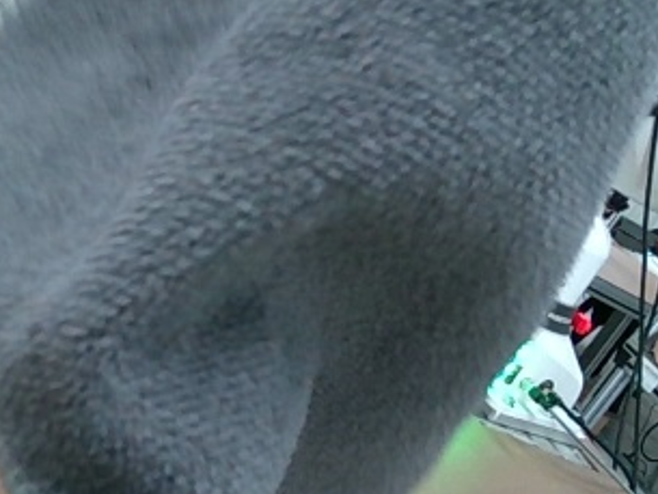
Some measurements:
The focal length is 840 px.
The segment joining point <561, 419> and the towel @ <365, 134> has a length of 39.9 inches.
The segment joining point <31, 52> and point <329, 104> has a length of 2.7 inches.
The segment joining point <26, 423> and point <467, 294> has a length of 2.4 inches.
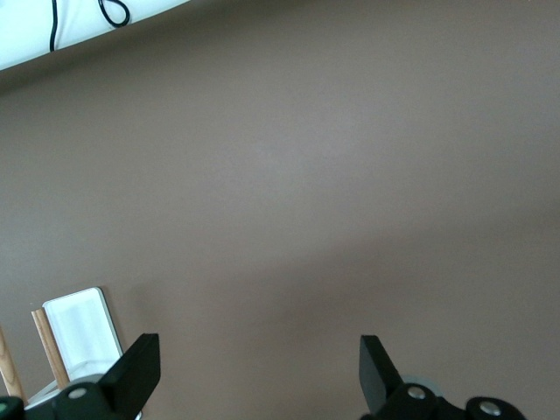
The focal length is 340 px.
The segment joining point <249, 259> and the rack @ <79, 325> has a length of 12.6 inches.
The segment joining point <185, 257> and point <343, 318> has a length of 10.7 inches.
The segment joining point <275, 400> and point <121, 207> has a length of 15.9 inches.
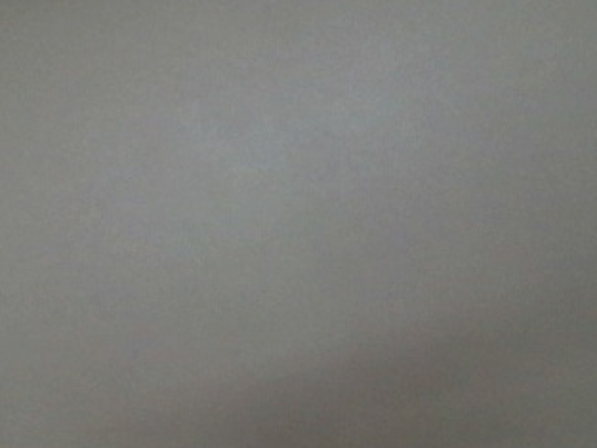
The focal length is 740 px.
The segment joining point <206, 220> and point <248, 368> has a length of 4.4 inches.
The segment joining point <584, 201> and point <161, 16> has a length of 12.7 inches.
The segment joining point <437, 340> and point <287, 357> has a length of 4.2 inches.
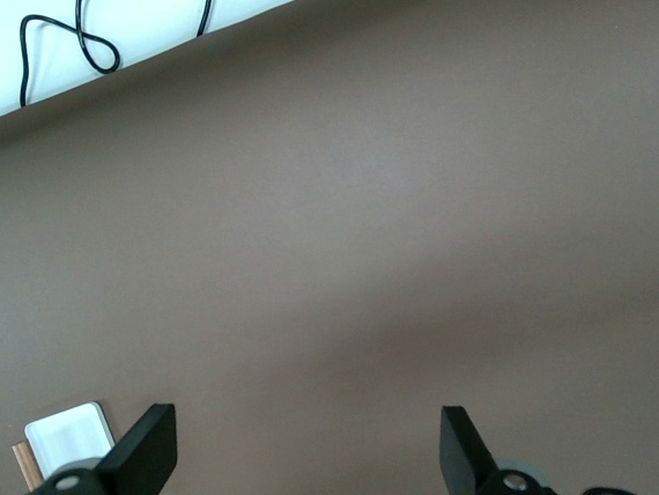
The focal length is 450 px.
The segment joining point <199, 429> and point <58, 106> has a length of 18.0 inches.
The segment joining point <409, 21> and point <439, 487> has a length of 22.6 inches.
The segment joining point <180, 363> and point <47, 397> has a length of 7.7 inches.
